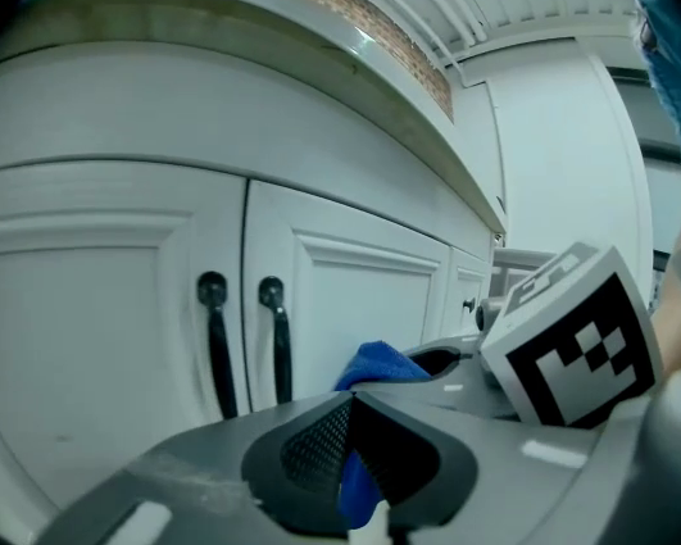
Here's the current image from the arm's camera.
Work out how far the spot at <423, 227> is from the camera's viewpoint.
Maybe 23.6 centimeters.
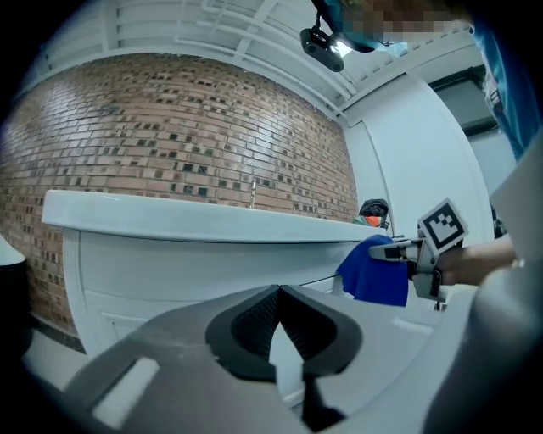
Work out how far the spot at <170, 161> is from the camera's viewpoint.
Maybe 52.0 centimeters.
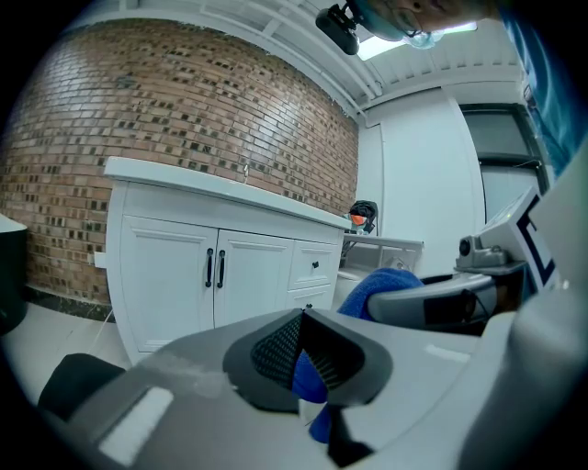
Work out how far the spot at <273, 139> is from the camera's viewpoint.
Maybe 92.2 centimeters.
